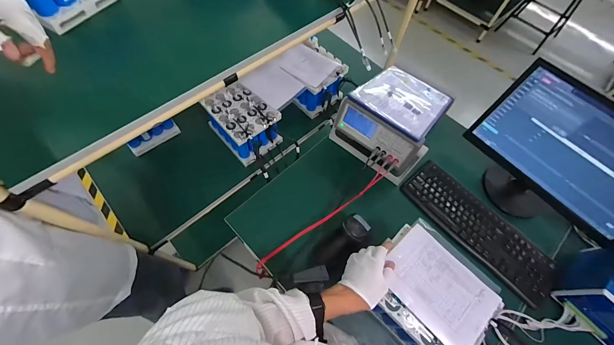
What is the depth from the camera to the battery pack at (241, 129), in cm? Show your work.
Edges: (219, 90), (271, 149)
True size parallel to the image plane ≈ 28.6 cm
Size in pixels = sqrt((271 - 219)^2 + (149 - 90)^2) = 79 px
Focal length ≈ 270 px
Distance = focal length * true size / size in pixels = 270 * 28.6 / 79 = 97.7 cm
